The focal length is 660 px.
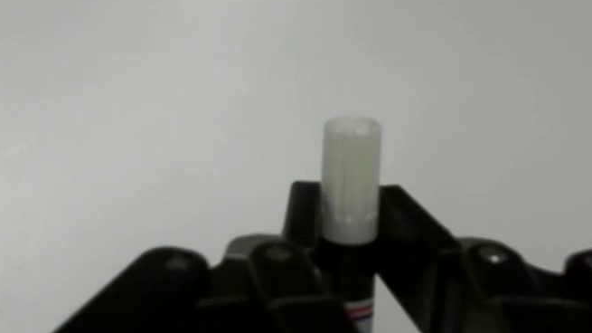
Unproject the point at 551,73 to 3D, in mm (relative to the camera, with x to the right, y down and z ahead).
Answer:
(176, -65, 478)

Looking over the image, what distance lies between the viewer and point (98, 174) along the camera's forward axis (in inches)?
13.27

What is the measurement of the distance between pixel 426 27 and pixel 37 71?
256 mm

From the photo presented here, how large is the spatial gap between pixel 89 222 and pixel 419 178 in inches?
7.69

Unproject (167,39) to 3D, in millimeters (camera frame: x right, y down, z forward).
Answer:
(-76, -75, 384)

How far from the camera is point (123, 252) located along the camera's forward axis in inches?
12.83

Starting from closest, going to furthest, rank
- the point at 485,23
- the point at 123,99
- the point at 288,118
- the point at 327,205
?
the point at 327,205 → the point at 123,99 → the point at 288,118 → the point at 485,23

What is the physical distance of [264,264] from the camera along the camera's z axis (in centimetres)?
12.4

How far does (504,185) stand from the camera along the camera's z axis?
1.391 ft

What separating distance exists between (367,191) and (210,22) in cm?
26.3

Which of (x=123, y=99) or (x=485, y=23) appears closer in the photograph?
(x=123, y=99)

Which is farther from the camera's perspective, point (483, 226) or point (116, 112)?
point (483, 226)

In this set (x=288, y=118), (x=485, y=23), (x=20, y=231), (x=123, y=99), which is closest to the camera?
(x=20, y=231)

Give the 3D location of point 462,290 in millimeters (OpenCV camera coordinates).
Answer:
(32, 24, 133)

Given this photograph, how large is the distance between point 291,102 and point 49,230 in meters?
0.16

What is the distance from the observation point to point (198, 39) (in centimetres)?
39.1

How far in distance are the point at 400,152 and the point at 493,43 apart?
0.12 meters

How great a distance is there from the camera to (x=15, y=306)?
0.30 meters

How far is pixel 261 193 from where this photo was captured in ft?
1.20

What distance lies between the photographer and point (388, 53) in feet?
1.43

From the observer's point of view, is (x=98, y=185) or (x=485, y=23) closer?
(x=98, y=185)

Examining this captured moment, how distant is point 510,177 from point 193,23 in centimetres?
21.8

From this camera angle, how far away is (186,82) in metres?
0.38
